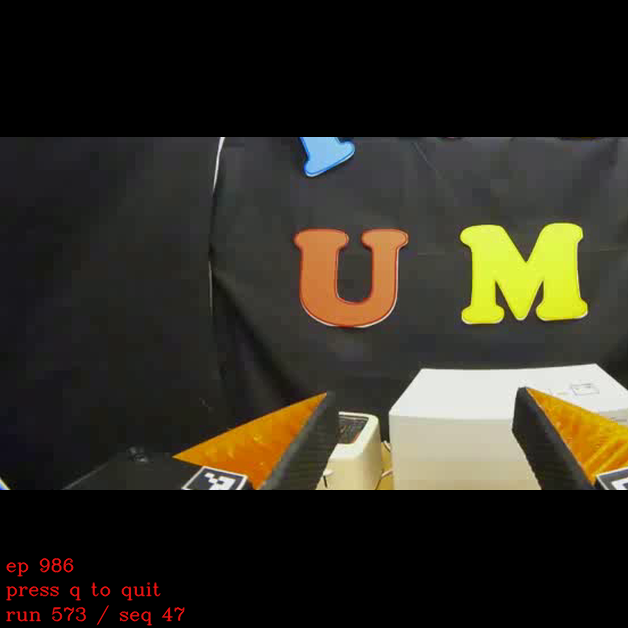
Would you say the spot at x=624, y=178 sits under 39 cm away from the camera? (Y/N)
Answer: N
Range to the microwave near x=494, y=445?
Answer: 46.6 cm.
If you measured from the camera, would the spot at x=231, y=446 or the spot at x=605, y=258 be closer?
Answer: The spot at x=231, y=446 is nearer.
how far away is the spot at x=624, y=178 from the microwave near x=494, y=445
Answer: That's roughly 83.3 cm.
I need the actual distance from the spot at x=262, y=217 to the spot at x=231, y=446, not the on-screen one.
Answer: Roughly 94.4 cm.
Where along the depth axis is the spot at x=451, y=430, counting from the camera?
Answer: The depth is 49.0 cm.
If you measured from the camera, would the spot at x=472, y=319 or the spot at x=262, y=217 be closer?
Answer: The nearer one is the spot at x=472, y=319.
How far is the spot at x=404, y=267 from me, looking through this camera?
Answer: Estimated at 89.3 cm.
